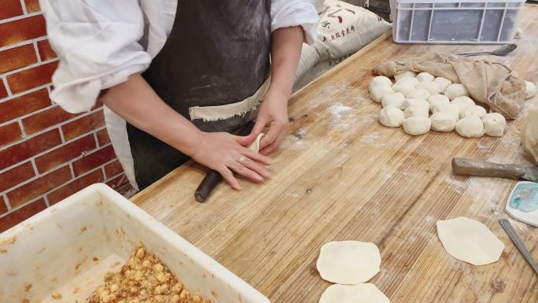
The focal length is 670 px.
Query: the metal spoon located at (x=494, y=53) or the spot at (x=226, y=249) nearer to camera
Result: The spot at (x=226, y=249) is in front.
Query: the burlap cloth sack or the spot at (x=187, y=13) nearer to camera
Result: The spot at (x=187, y=13) is in front.
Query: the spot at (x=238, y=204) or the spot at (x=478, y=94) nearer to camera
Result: The spot at (x=238, y=204) is in front.
